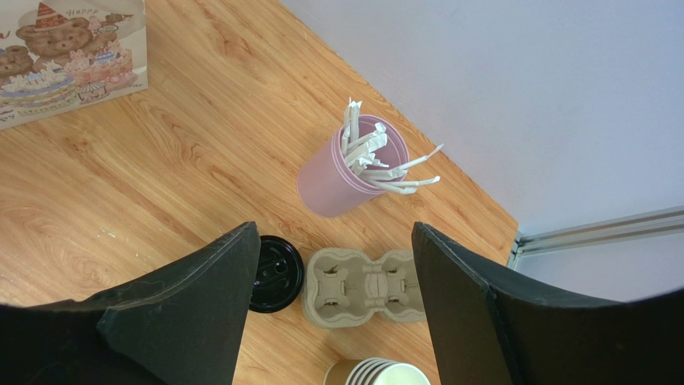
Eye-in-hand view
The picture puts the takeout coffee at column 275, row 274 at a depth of 42.7 cm.
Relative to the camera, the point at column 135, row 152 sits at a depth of 46.4 cm.
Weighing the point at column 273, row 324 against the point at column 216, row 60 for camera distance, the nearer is the point at column 273, row 324.
